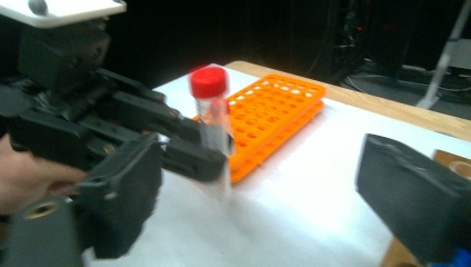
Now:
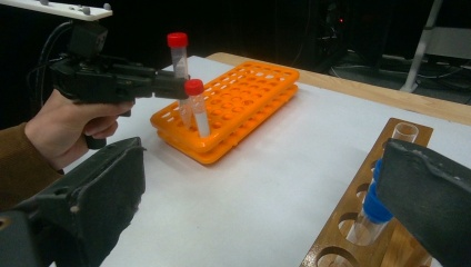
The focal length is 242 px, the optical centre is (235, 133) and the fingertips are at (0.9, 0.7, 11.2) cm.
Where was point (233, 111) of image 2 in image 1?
[259, 129]
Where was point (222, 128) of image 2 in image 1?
[248, 146]
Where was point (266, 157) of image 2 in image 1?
[291, 176]
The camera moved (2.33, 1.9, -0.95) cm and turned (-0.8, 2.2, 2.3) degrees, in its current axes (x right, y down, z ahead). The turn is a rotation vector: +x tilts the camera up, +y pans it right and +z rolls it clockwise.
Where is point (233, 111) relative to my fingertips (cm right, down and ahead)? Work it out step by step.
In image 1: (259, 129)
Lens distortion: small
Corrected for the turn = (259, 129) rotated by (0.8, -2.2, -2.3) degrees = (249, 125)
Disparity in x = 249 - 233 = 16 px
Pixels from centre = 249 - 235 = 14 px
Depth = (focal length * move right - pixels from centre * move ahead) / disparity = (242 * 2.33 - 14 * (-0.95)) / 16 = (563.86 - (-13.3)) / 16 = 577.16 / 16 = 36.1 cm
Right of the camera = (x - centre x) * depth / focal length = (233 - 235) * 36.1 / 242 = -0.3 cm
Down from the camera = (y - centre y) * depth / focal length = (111 - 133) * 36.1 / 242 = -3.3 cm
Offset = (right, down, depth) - fingertips = (-0.3, -3.3, 36.1) - (0.9, 0.7, 11.2) = (-1.2, -4.0, 24.9) cm
Between the fingers? no
